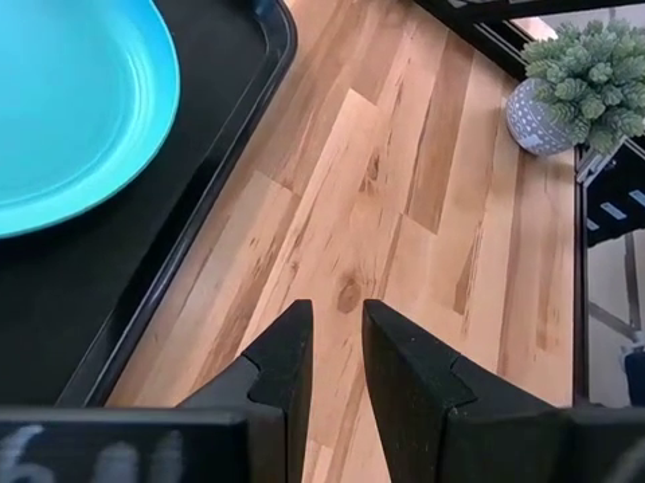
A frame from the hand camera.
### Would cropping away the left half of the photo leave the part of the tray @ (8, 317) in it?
no

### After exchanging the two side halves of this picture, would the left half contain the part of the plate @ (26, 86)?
no

